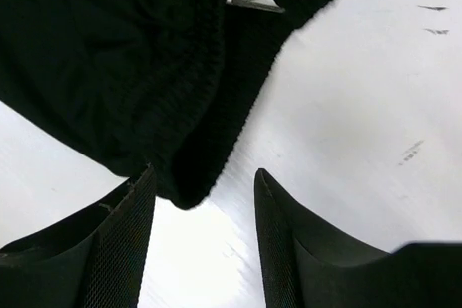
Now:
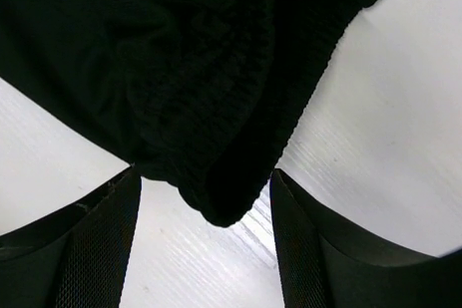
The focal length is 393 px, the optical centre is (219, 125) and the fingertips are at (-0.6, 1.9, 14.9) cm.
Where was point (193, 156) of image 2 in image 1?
[160, 144]
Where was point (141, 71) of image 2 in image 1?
[115, 77]
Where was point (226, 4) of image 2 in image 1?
[185, 25]
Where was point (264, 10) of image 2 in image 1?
[217, 26]
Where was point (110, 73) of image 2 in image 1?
[85, 82]
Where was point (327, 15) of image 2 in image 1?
[266, 34]
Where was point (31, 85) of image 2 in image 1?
[11, 93]
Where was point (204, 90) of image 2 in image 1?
[169, 91]
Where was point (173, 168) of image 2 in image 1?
[142, 161]
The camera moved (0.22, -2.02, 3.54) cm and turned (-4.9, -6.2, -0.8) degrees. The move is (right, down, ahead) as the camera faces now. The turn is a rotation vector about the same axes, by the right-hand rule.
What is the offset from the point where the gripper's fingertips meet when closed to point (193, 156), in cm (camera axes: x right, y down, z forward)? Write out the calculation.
Match in image 1: (160, 144)
Lens distortion: small
Corrected for the turn = (160, 144) rotated by (4.9, 6.2, 0.8) degrees = (203, 110)
Shift in y = 110 - 156 = -46 px
Pixels from centre = 110 - 125 = -15 px
Depth = (focal length · move down - pixels from centre · move ahead) / shift = (393 · (-2.02) - (-15) · 3.54) / (-46) = (-793.86 - (-53.1)) / (-46) = -740.76 / (-46) = 16.1 cm
Right of the camera = (x - centre x) · depth / focal length = (193 - 219) · 16.1 / 393 = -1.1 cm
Down from the camera = (y - centre y) · depth / focal length = (156 - 125) · 16.1 / 393 = 1.3 cm
From the fingertips = (right, down, depth) - fingertips = (-1.1, 1.3, 16.1) - (-0.6, 1.9, 14.9) = (-0.5, -0.6, 1.2) cm
Would closing now pinch that exact spot? maybe
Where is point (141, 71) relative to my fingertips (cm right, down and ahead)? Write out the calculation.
Match in image 1: (115, 77)
Lens distortion: small
Corrected for the turn = (115, 77) rotated by (4.9, 6.2, 0.8) degrees = (159, 43)
Shift in y = 43 - 71 = -28 px
Pixels from centre = 43 - 125 = -82 px
Depth = (focal length · move down - pixels from centre · move ahead) / shift = (393 · (-2.02) - (-82) · 3.54) / (-28) = (-793.86 - (-290.28)) / (-28) = -503.58 / (-28) = 18.0 cm
Right of the camera = (x - centre x) · depth / focal length = (141 - 219) · 18.0 / 393 = -3.6 cm
Down from the camera = (y - centre y) · depth / focal length = (71 - 125) · 18.0 / 393 = -2.5 cm
From the fingertips = (right, down, depth) - fingertips = (-3.6, -2.5, 18.0) - (-0.6, 1.9, 14.9) = (-3.0, -4.4, 3.1) cm
Would closing now pinch that exact spot? no
